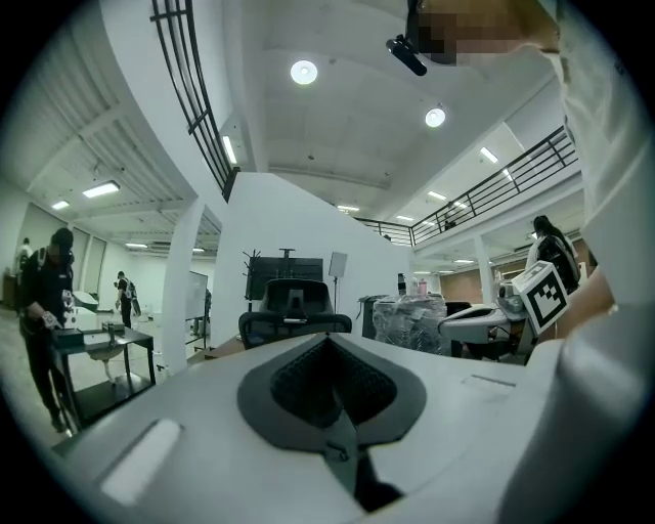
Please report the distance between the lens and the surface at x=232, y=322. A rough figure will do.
2.2 m
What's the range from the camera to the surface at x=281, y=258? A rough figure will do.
2.3 m
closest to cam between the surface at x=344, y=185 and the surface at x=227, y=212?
The surface at x=227, y=212
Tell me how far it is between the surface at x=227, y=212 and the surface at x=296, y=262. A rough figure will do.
1.7 m
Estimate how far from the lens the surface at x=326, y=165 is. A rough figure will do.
5.8 m
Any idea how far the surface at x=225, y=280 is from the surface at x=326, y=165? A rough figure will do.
5.7 m
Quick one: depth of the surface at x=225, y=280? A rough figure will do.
2.3 m
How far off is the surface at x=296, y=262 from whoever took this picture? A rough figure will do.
2.4 m
